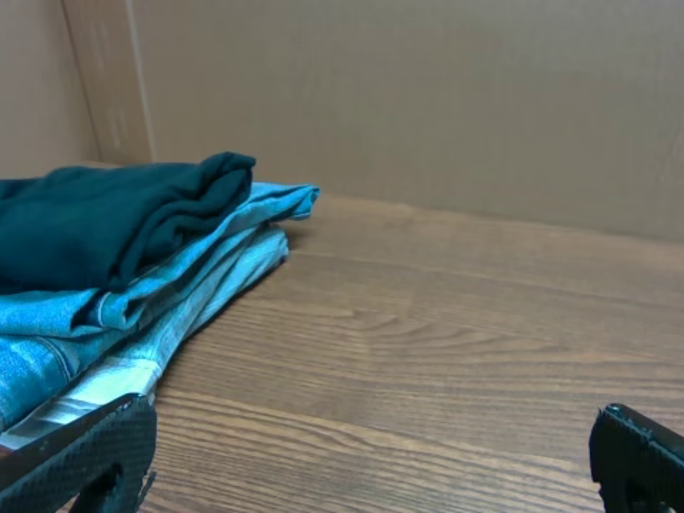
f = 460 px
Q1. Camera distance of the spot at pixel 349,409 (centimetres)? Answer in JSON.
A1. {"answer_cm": 31.4}

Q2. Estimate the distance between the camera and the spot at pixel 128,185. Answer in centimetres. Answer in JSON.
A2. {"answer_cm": 32.9}

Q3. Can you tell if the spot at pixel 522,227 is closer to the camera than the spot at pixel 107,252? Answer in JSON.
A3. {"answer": false}

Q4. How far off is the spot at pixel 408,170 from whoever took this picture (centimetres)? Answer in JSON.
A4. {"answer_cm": 60.1}

